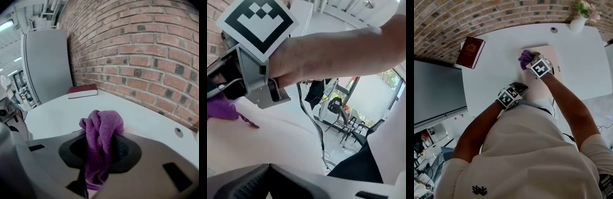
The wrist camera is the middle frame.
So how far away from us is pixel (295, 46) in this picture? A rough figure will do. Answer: 14 cm.
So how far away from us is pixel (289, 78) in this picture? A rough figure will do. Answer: 16 cm.
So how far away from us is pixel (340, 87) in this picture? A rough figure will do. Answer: 329 cm.
